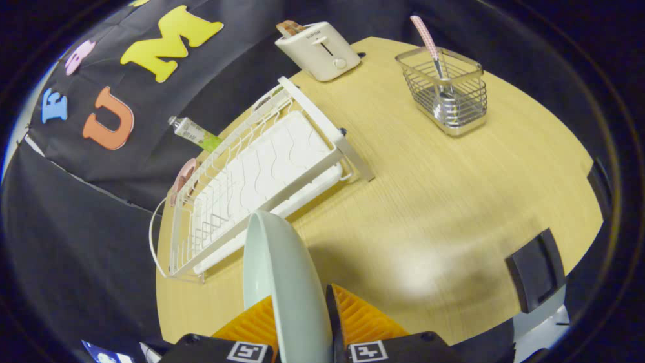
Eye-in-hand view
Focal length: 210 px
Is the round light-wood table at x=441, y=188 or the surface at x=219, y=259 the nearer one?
The round light-wood table at x=441, y=188
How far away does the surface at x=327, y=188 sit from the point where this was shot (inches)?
10.4 in
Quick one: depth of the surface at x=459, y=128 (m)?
0.214 m
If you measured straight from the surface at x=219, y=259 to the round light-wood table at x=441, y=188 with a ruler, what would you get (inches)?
14.1 in
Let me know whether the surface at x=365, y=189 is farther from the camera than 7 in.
Yes
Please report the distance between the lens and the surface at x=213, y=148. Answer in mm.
566 mm
